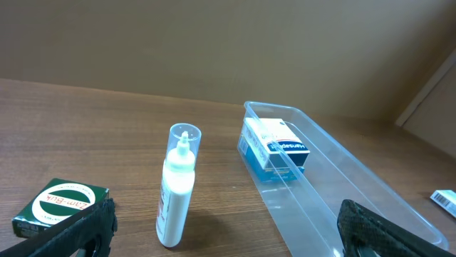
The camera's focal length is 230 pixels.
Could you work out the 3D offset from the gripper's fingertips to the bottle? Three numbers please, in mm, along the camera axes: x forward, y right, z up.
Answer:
[119, -45, -10]
